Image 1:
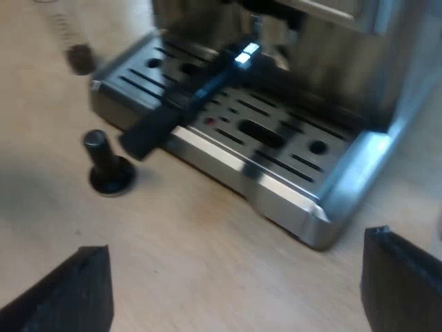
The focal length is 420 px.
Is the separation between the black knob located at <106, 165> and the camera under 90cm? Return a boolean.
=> true
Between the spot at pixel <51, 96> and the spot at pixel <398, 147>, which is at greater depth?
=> the spot at pixel <51, 96>
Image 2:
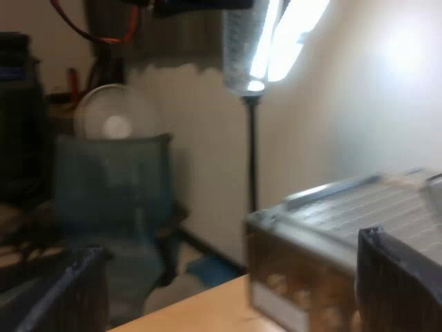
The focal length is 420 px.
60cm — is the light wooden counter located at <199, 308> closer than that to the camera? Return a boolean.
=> false
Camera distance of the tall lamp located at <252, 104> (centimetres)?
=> 128.2cm
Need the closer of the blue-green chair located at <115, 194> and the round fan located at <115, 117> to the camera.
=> the blue-green chair
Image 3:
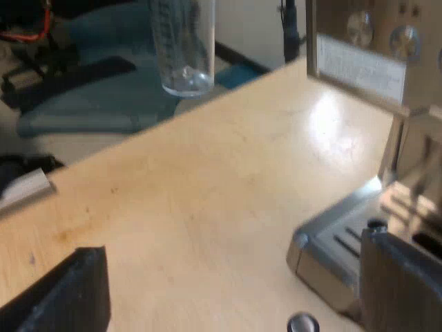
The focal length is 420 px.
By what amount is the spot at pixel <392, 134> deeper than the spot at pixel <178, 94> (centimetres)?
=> 8.4cm
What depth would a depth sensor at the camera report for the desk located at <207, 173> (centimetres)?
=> 58.5cm
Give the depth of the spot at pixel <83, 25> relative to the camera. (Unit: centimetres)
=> 145.5cm
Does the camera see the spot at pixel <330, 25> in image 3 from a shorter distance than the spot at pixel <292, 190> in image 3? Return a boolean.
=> true
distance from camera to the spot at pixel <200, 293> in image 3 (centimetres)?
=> 44.1cm
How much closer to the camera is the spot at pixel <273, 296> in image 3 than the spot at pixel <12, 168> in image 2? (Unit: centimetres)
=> 157.6cm
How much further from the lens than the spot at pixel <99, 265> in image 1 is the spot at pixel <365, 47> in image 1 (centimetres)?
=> 27.8cm
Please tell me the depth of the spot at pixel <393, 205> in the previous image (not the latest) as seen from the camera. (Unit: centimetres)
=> 42.3cm
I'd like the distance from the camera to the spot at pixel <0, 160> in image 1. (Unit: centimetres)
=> 49.8cm
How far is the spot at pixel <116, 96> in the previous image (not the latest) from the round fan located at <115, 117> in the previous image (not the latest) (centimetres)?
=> 9.5cm
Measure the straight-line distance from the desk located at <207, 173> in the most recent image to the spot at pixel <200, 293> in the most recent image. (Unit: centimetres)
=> 19.0cm
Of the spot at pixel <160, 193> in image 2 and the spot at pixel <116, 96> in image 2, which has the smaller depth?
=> the spot at pixel <160, 193> in image 2
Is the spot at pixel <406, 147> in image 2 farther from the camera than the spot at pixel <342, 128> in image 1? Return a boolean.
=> true
